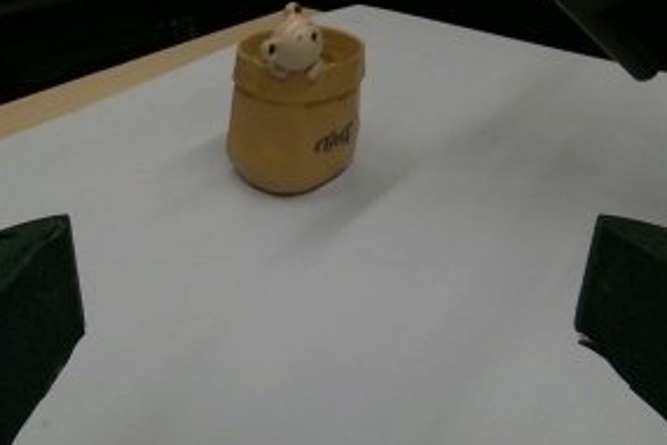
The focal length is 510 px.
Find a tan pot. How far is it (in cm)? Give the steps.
Pixel: (293, 115)
Edges: (232, 104), (356, 115)
Span in pixels = √((356 − 232)² + (115 − 104)²) = 124 px
Actual span ≈ 7.3 cm
Distance = focal length × actual span ÷ span in pixels = 510 × 7.3 ÷ 124 = 30.0 cm
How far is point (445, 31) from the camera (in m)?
0.559
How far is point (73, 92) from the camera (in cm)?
46.3
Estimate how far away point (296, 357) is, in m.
0.220
